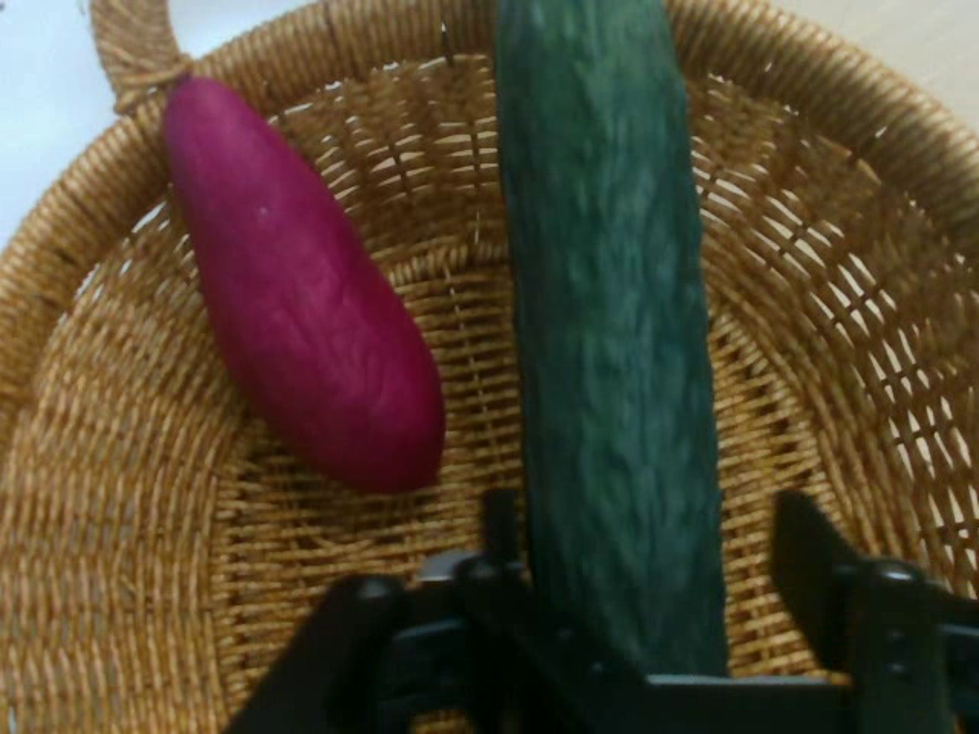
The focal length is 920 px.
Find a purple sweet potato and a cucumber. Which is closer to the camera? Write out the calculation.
Purple sweet potato: at (299, 321), depth ≈ 22.1 cm
Cucumber: at (604, 306), depth ≈ 16.8 cm
Comparison: 16.8 < 22.1
Closer to the camera: cucumber
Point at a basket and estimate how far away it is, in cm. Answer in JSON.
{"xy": [92, 505], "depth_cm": 25.6}
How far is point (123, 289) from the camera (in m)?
0.248
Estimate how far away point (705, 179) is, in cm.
24.3
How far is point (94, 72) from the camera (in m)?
0.333
